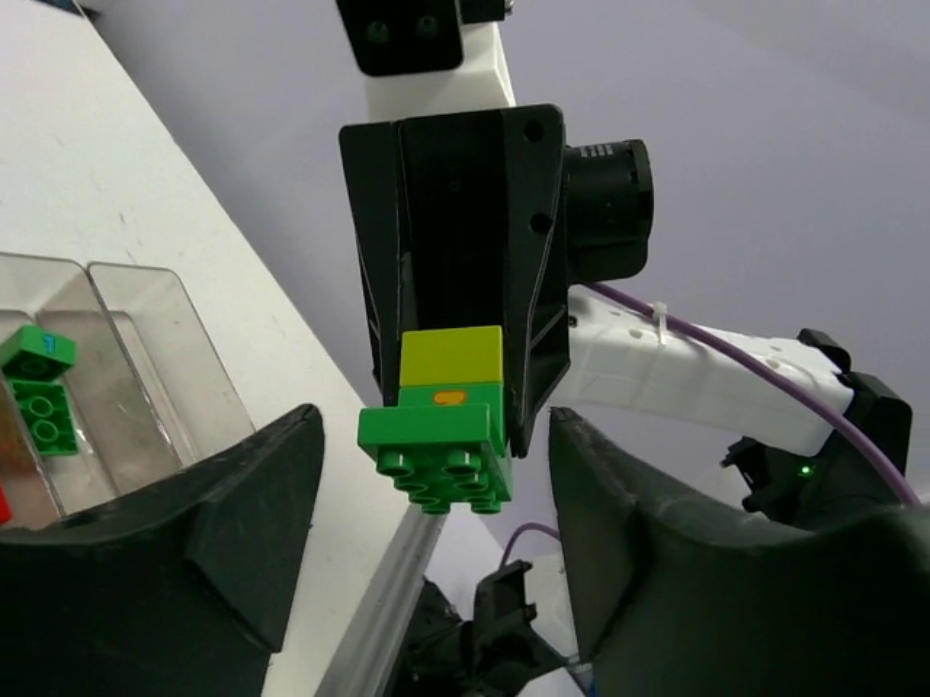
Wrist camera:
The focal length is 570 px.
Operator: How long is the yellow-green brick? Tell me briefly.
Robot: Maybe 3.2cm.
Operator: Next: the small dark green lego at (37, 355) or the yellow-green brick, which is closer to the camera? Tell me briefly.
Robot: Should be the yellow-green brick.
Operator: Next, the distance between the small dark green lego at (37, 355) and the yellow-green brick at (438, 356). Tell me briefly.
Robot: Roughly 29.5cm in a straight line.
